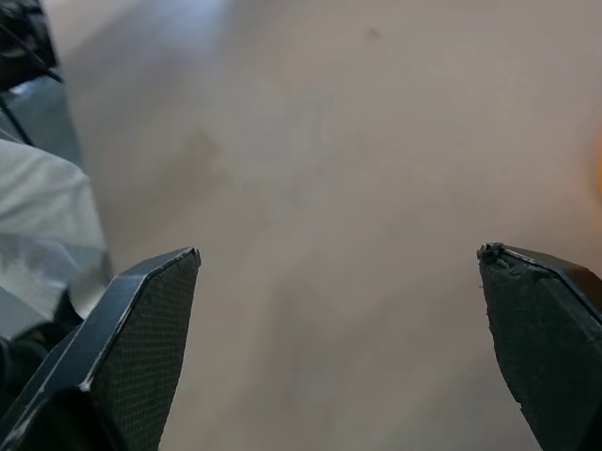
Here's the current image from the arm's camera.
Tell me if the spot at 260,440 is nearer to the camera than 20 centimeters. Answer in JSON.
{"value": true}
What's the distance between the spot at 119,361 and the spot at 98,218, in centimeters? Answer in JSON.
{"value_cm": 16.7}
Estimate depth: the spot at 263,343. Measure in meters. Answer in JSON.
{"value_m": 0.120}
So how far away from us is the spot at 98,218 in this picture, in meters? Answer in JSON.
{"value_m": 0.206}
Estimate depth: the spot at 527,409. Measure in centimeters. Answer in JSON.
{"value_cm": 7.6}
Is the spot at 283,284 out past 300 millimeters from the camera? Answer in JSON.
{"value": false}
